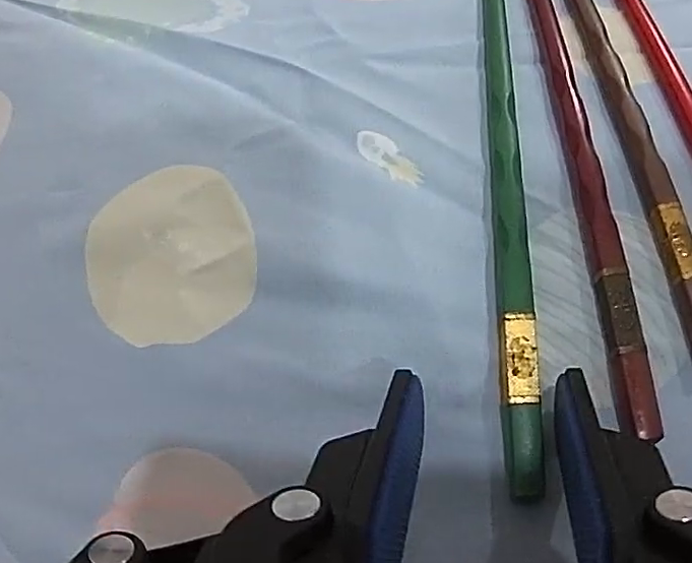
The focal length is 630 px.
Which sits in front relative to the camera, the spot at (65, 552) or the spot at (629, 483)? Reply in plain English. Answer: The spot at (629, 483), by the look of it.
depth from camera for the spot at (127, 214)
Reply in plain English. Answer: 6.1 inches or so.
Depth of the spot at (47, 94) from the viewer? Reply in plain English. Answer: Estimated at 6.8 inches.
